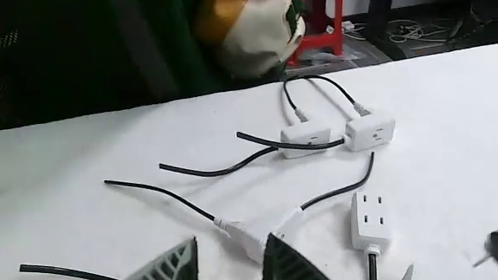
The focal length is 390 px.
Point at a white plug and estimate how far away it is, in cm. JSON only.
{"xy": [371, 237], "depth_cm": 30.4}
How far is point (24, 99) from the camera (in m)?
0.52
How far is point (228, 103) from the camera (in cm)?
48.7
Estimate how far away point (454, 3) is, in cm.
214.4
